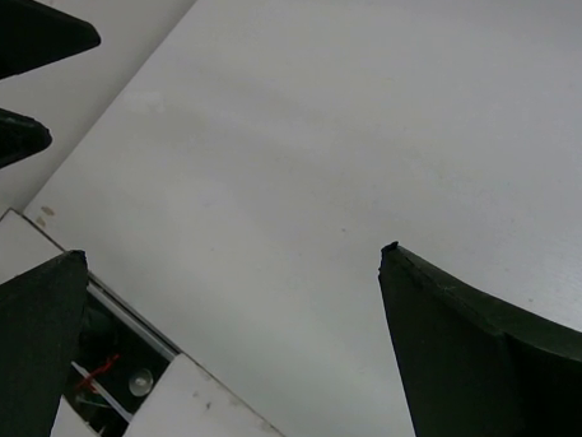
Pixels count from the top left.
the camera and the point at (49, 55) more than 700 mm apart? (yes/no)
No
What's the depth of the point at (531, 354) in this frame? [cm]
7.5 cm
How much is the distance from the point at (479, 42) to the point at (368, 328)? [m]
0.382 m
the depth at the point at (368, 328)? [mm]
528 mm
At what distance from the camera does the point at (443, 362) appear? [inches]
4.1 in
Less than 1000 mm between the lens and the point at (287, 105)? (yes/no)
Yes
